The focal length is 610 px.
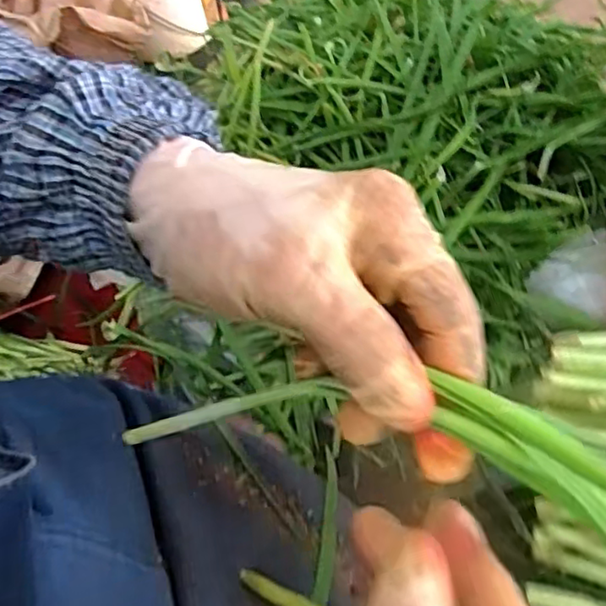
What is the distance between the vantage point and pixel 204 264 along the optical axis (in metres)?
0.174

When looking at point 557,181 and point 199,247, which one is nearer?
point 199,247

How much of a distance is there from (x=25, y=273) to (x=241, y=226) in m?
0.693

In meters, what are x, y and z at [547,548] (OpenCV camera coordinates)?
(0.099, 0.095, 0.257)

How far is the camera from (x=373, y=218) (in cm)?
17.4

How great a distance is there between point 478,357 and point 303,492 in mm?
218

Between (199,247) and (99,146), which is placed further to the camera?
(99,146)

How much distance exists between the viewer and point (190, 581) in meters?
0.338

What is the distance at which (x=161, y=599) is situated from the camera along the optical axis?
32.5 cm

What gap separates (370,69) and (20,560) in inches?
14.81

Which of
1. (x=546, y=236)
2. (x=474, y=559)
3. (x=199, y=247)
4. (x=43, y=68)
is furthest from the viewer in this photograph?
(x=546, y=236)

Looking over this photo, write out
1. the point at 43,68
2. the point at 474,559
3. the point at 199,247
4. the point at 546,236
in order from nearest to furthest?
1. the point at 199,247
2. the point at 474,559
3. the point at 43,68
4. the point at 546,236

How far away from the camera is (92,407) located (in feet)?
1.242

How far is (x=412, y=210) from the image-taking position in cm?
17.7

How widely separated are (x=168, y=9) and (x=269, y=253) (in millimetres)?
945

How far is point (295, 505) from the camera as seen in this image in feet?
1.207

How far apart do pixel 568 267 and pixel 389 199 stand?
268 millimetres

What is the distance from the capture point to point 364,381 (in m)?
0.171

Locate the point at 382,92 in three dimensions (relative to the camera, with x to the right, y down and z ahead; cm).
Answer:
(6.2, -16.6, 45.0)

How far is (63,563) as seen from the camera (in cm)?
29.3

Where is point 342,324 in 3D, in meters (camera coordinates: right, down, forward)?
(0.011, 0.004, 0.165)

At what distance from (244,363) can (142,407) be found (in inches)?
4.92

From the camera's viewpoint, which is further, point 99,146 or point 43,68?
point 43,68
